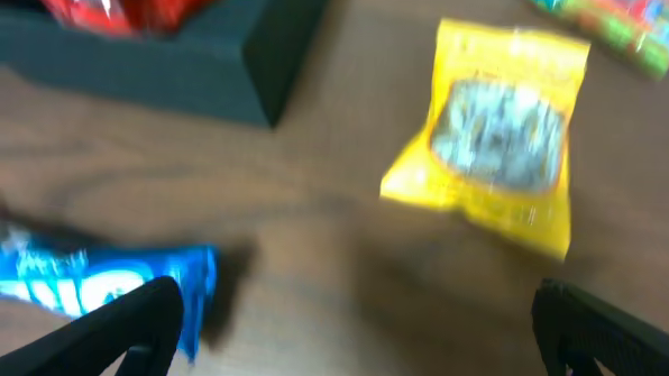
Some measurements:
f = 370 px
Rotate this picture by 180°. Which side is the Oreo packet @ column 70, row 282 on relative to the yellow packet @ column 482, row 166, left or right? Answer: Right
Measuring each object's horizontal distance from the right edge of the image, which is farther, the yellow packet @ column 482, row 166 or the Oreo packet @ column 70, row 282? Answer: The Oreo packet
